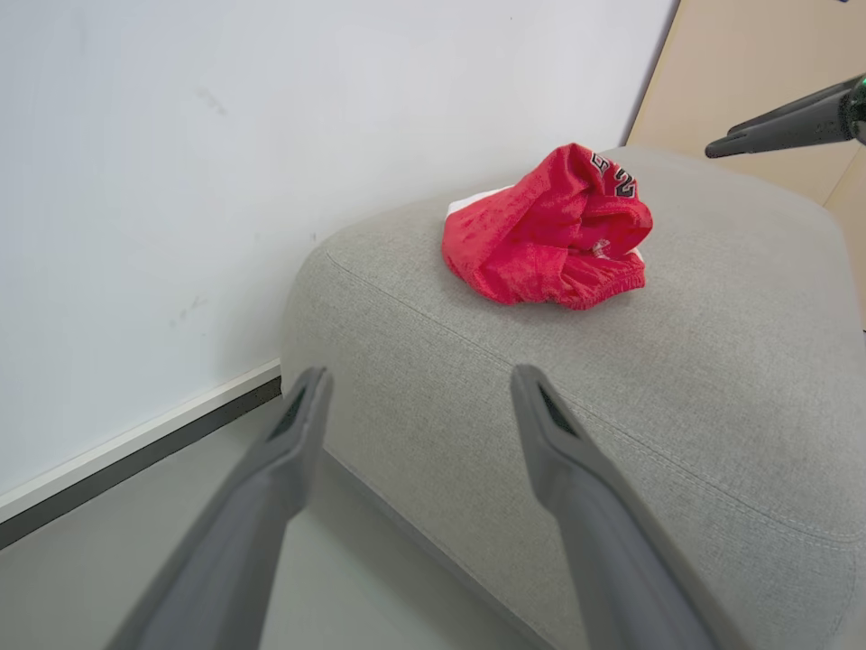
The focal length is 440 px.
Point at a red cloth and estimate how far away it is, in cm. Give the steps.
Pixel: (539, 242)
Opposite edges: (478, 293), (636, 194)
Size in pixels = sqrt((636 - 478)^2 + (293 - 194)^2) = 186 px
Real size ≈ 15.5 cm
Depth = focal length * real size / size in pixels = 440 * 15.5 / 186 = 36.7 cm
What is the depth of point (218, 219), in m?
0.50
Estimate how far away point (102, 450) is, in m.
0.51
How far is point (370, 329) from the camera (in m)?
0.41
